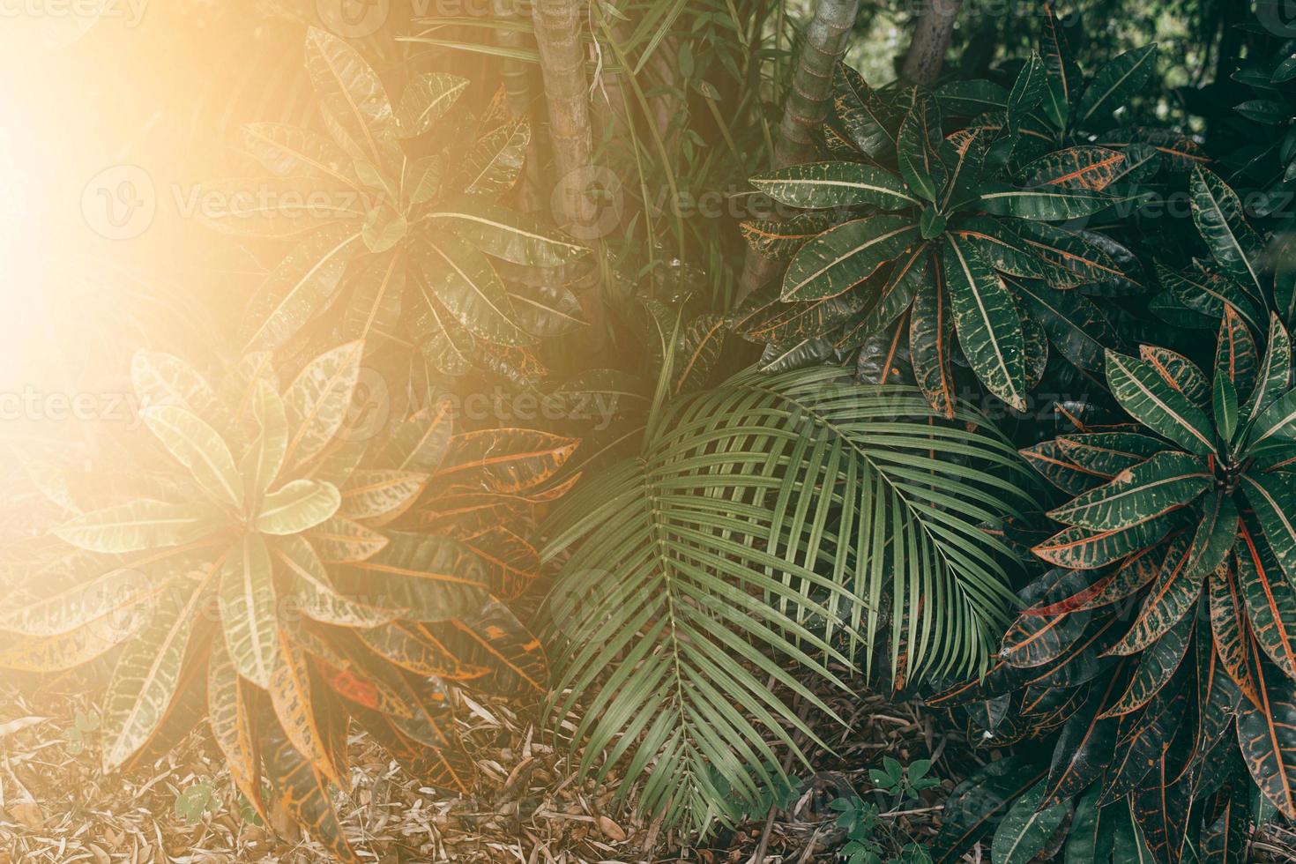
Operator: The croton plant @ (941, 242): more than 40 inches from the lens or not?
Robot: Yes
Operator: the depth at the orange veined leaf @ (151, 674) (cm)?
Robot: 121.6
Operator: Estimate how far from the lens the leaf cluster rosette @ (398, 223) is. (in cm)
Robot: 145.6
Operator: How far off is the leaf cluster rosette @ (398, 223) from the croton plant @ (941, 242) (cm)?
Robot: 80.7
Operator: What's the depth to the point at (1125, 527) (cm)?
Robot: 136.7
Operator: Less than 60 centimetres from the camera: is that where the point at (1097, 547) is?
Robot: No
